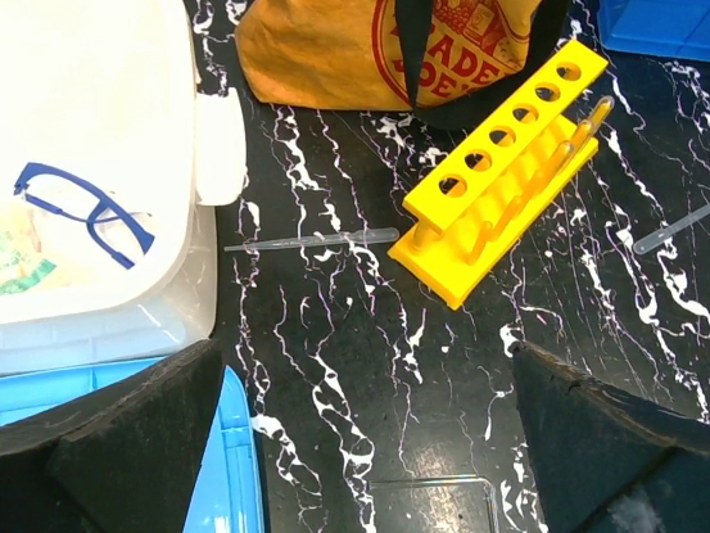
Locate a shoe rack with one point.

shoe rack not found

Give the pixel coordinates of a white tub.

(203, 143)

